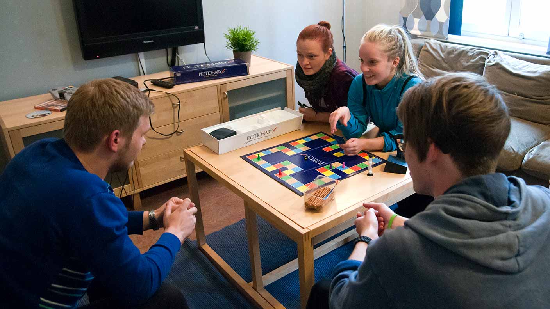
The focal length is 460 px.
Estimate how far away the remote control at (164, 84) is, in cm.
285.9
